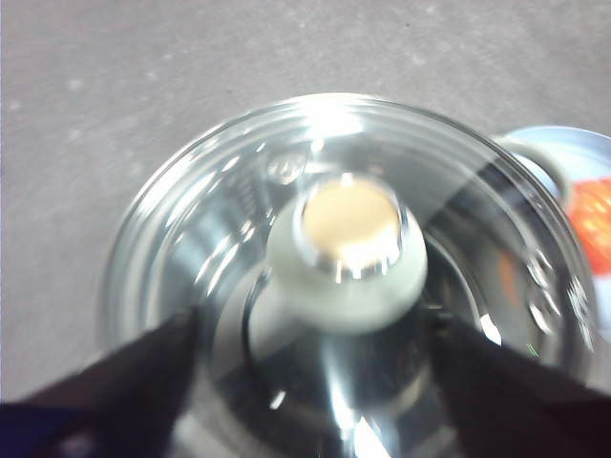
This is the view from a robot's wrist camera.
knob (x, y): column 346, row 256
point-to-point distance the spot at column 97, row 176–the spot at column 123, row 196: 0.04 m
